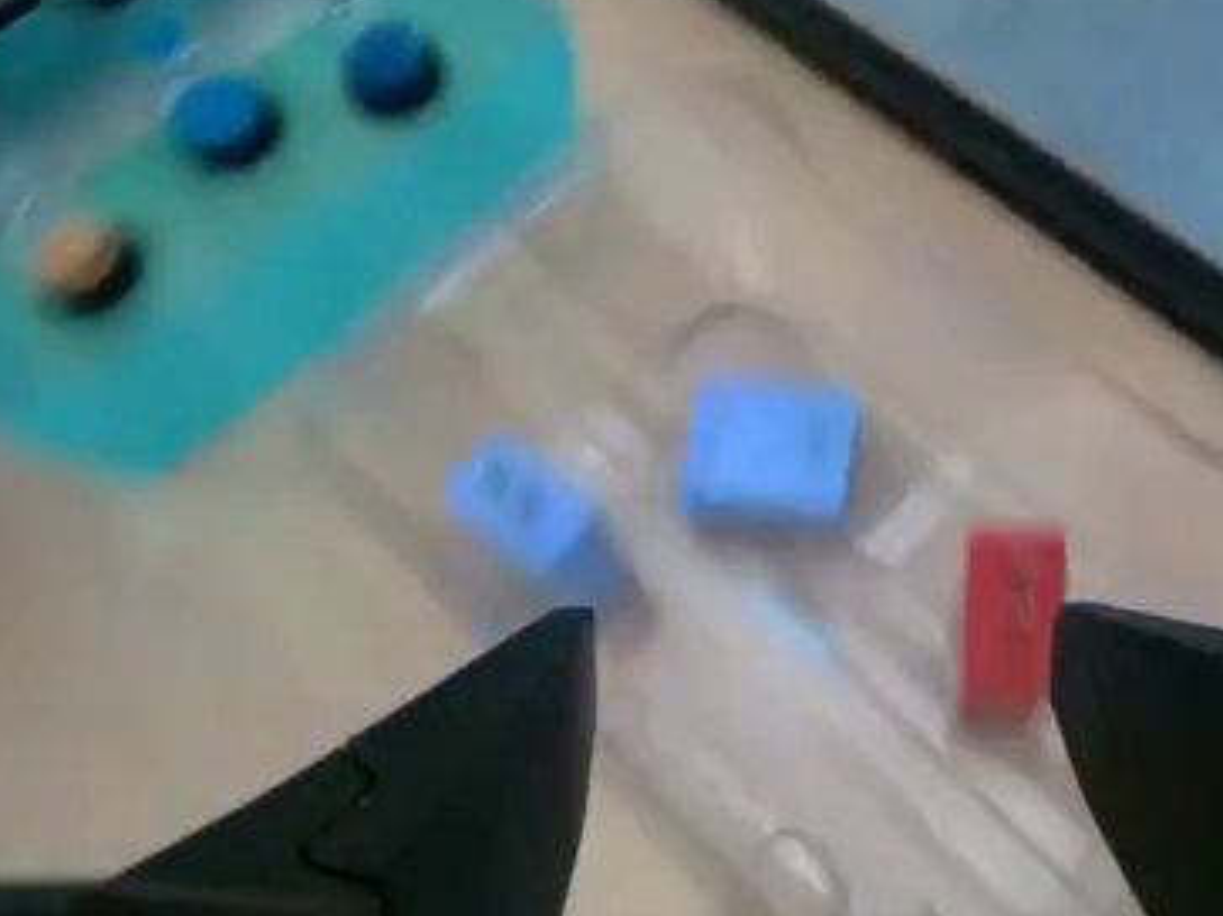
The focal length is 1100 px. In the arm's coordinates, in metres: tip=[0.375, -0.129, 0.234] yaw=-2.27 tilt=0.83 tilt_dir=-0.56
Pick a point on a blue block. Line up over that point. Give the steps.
Blue block: at (776, 426)
Where the gripper would land: (893, 889)
Offset right in the picture ≈ -0.030 m
Offset up in the picture ≈ 0.142 m
Picture right, in the arm's axes = (cos(yaw), sin(yaw)) = (cos(-2.27), sin(-2.27)) = (-0.644, -0.765)
Picture up, in the arm's axes = (-sin(yaw), cos(yaw)) = (0.765, -0.644)
Move = offset right · picture right + offset up · picture up = -0.030 · (-0.644, -0.765) + 0.142 · (0.765, -0.644) = (0.128, -0.068) m
Target = tip + move = (0.375, -0.129) + (0.128, -0.068) = (0.503, -0.197) m
Length of the move = √(0.128² + (-0.068)²) = 0.145 m
Already lined up (within 0.02 m)? 0.145 ≥ 0.02, so no
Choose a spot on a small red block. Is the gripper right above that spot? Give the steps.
Small red block: at (1015, 553)
Where the gripper would land: (893, 889)
Offset right in the picture ≈ 0.040 m
Offset up in the picture ≈ 0.083 m
Picture right, in the arm's axes = (cos(yaw), sin(yaw)) = (cos(-2.27), sin(-2.27)) = (-0.644, -0.765)
Picture up, in the arm's axes = (-sin(yaw), cos(yaw)) = (0.765, -0.644)
Move = offset right · picture right + offset up · picture up = 0.040 · (-0.644, -0.765) + 0.083 · (0.765, -0.644) = (0.038, -0.084) m
Target = tip + move = (0.375, -0.129) + (0.038, -0.084) = (0.413, -0.213) m
Length of the move = √(0.038² + (-0.084)²) = 0.092 m
Lined up (within 0.02 m)? 0.092 ≥ 0.02, so no
